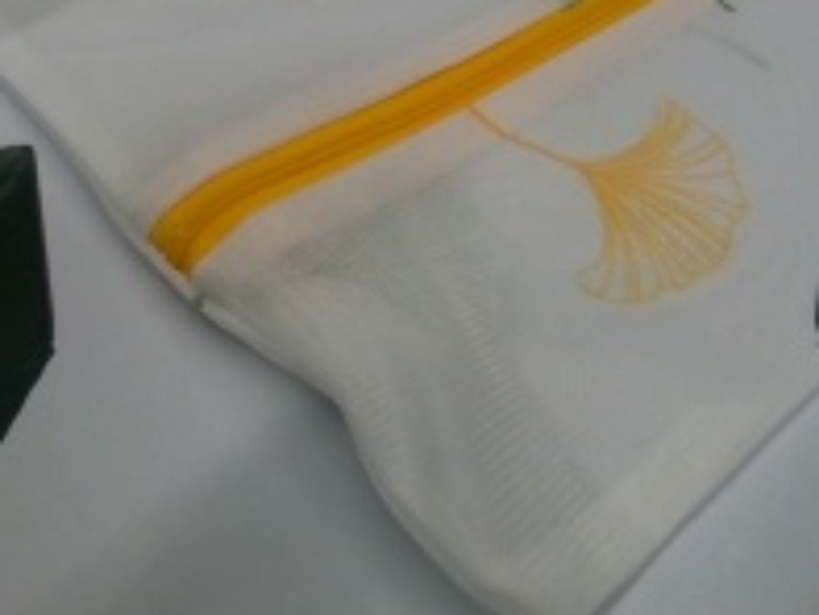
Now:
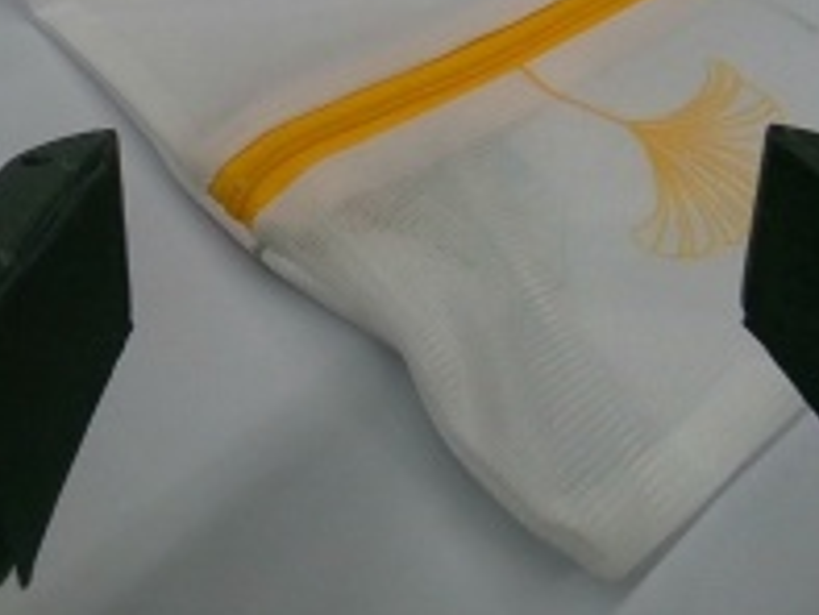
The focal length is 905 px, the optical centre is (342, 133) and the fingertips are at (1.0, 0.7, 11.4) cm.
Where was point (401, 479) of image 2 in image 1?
[337, 538]
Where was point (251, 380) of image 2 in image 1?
[187, 435]
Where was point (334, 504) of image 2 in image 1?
[268, 567]
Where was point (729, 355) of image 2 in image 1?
[674, 406]
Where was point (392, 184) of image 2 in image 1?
[335, 231]
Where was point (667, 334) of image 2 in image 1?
[610, 384]
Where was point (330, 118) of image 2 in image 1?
[275, 162]
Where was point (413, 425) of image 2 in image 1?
[350, 483]
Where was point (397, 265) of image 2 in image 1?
[337, 315]
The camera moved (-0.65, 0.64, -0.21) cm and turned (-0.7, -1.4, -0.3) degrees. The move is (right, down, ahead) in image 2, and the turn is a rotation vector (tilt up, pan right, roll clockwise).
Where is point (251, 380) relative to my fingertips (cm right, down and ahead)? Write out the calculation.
Match in image 1: (187, 435)
Lens distortion: small
Without the rotation = (187, 435) rotated by (0.7, 1.4, 0.3) degrees = (209, 421)
Disparity in x = 209 - 251 = -42 px
Pixels from centre = 209 - 342 = -133 px
Depth = (focal length * move right - pixels from centre * move ahead) / disparity = (905 * (-0.65) - (-133) * (-0.21)) / (-42) = (-588.25 - 27.93) / (-42) = -616.18 / (-42) = 14.7 cm
Right of the camera = (x - centre x) * depth / focal length = (251 - 342) * 14.7 / 905 = -1.5 cm
Down from the camera = (y - centre y) * depth / focal length = (380 - 133) * 14.7 / 905 = 4.0 cm
From the fingertips = (right, down, depth) - fingertips = (-1.5, 4.0, 14.7) - (1.0, 0.7, 11.4) = (-2.5, 3.3, 3.3) cm
If I closed now, would that point be between the fingertips? no
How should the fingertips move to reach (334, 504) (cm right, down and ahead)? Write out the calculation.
Match in image 1: (268, 567)
Lens distortion: small
Without the rotation = (268, 567) rotated by (0.7, 1.4, 0.3) degrees = (288, 552)
Disparity in y = 552 - 504 = 48 px
Pixels from centre = 552 - 133 = 419 px
Depth = (focal length * move down - pixels from centre * move ahead) / disparity = (905 * 0.64 - 419 * (-0.21)) / 48 = (579.2 - (-87.99)) / 48 = 667.19 / 48 = 13.9 cm
Right of the camera = (x - centre x) * depth / focal length = (334 - 342) * 13.9 / 905 = -0.1 cm
Down from the camera = (y - centre y) * depth / focal length = (504 - 133) * 13.9 / 905 = 5.7 cm
From the fingertips = (right, down, depth) - fingertips = (-0.1, 5.7, 13.9) - (1.0, 0.7, 11.4) = (-1.1, 5.0, 2.5) cm
If I closed now, would that point be between the fingertips? no
